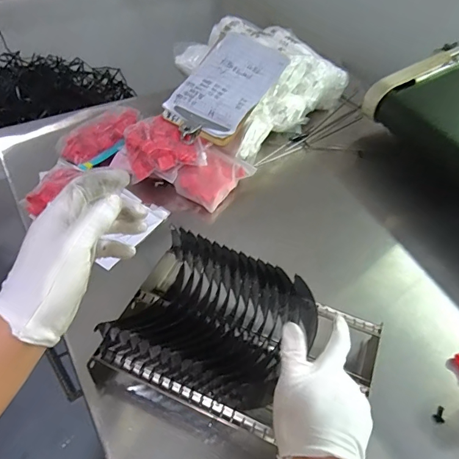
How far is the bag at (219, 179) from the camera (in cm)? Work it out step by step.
Endpoints: (173, 183), (255, 169)
True size ≈ 15.0 cm
Apparent size = √((255 - 173)² + (183 - 169)²) = 83 px
Focal length ≈ 400 px
Distance = focal length × true size / apparent size = 400 × 15.0 / 83 = 72.3 cm
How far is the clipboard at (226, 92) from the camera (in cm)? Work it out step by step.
Endpoints: (260, 43), (183, 134)
True size ≈ 21.5 cm
Apparent size = √((260 - 183)² + (134 - 43)²) = 119 px
Distance = focal length × true size / apparent size = 400 × 21.5 / 119 = 72.3 cm
